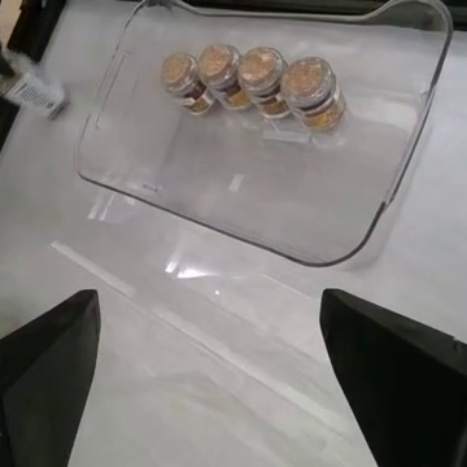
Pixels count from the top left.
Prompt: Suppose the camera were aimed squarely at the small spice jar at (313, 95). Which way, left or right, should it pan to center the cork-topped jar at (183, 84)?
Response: left

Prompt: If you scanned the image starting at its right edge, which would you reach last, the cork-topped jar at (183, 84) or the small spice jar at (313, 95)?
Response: the cork-topped jar

